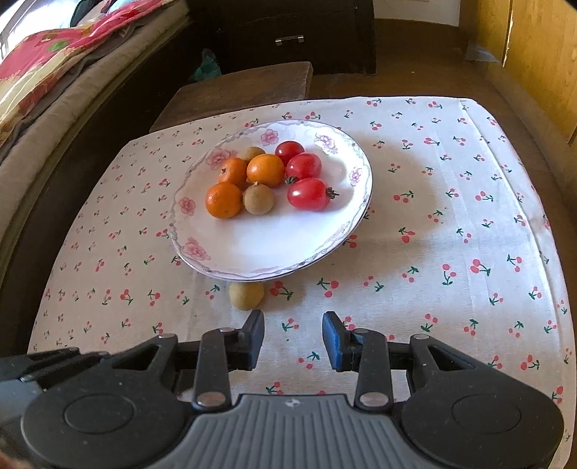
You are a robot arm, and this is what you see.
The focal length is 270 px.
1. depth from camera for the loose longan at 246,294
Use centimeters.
19.7 cm
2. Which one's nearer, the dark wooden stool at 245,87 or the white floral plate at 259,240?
The white floral plate
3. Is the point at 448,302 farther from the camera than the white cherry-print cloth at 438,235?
No
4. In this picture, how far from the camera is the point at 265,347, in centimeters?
19.1 cm
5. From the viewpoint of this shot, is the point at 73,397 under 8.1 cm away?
Yes
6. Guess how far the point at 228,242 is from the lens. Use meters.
0.242 m
